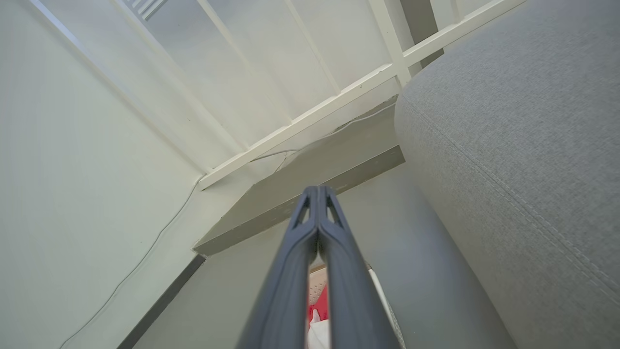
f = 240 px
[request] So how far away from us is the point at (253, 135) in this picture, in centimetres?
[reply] Approximately 106.6 cm.
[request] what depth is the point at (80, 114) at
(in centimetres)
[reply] Approximately 70.9 cm.
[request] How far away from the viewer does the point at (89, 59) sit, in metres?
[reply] Approximately 0.693 m.
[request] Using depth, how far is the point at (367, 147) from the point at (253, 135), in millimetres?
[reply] Approximately 529 mm.
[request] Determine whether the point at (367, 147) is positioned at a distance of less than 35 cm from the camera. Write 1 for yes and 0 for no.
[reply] 0
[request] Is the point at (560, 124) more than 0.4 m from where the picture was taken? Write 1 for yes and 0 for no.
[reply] 0
